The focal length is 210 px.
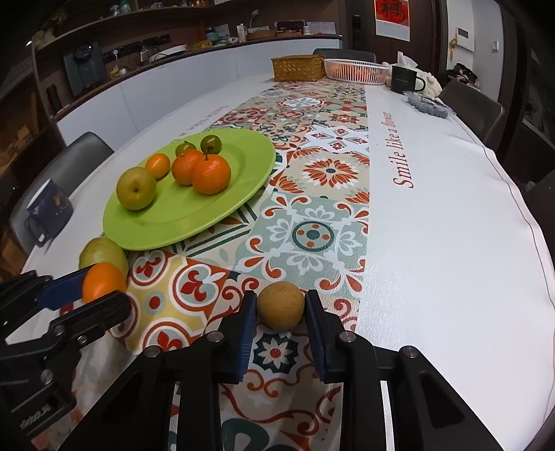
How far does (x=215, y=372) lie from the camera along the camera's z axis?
64 millimetres

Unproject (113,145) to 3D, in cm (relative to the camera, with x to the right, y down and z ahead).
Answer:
(-82.7, -46.2, 74.5)

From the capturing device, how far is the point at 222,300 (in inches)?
5.44

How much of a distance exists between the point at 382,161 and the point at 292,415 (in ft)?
0.860

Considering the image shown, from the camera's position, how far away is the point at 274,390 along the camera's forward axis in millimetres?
99

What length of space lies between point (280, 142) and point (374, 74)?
600 millimetres

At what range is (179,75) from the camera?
93.7cm

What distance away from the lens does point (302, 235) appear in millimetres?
165

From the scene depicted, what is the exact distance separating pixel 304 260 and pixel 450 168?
25.5cm

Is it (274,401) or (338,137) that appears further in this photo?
(338,137)

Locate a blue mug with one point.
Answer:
(50, 208)

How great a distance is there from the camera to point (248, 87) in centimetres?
59.3

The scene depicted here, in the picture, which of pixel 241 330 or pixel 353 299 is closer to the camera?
pixel 241 330

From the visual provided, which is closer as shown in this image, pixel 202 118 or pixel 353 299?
pixel 353 299

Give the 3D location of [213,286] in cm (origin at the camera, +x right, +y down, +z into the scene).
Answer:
(-4.8, 3.4, 14.5)

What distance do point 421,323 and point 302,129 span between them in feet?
0.958

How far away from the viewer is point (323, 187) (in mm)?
201

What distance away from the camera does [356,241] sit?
157mm
